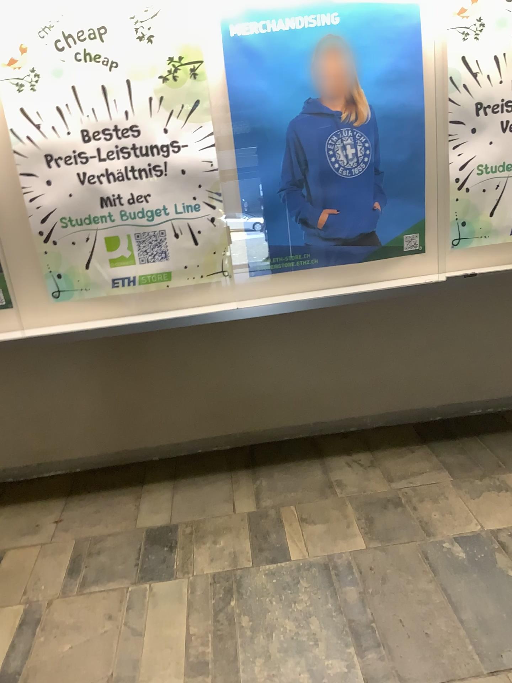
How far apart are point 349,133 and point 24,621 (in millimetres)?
2301

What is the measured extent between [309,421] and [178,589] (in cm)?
117

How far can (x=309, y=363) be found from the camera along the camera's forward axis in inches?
113

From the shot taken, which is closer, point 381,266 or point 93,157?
point 93,157

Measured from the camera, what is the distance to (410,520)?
2246 millimetres

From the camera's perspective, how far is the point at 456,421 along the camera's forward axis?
295cm

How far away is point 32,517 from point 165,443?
0.70 metres

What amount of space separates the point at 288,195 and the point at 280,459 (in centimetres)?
126

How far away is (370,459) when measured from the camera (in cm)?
271

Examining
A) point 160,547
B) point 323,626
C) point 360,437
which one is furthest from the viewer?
point 360,437

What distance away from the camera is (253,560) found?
2.14 m

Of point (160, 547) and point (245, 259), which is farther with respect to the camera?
point (245, 259)

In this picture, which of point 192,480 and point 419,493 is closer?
point 419,493

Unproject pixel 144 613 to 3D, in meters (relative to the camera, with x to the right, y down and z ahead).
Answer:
(-0.38, 0.96, 1.95)

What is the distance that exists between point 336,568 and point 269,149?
5.65 ft

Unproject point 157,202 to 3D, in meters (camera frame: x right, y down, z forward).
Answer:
(-0.43, -0.58, 2.52)

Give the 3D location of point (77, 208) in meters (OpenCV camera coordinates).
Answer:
(-0.78, -0.55, 2.49)

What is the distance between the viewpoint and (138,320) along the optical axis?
8.42ft

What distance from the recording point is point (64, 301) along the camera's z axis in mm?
2625

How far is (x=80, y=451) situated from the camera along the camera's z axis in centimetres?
290

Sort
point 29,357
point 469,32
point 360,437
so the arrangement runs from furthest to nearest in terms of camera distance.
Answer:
point 360,437
point 29,357
point 469,32

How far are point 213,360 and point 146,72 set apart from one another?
132cm

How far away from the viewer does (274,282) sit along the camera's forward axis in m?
2.68
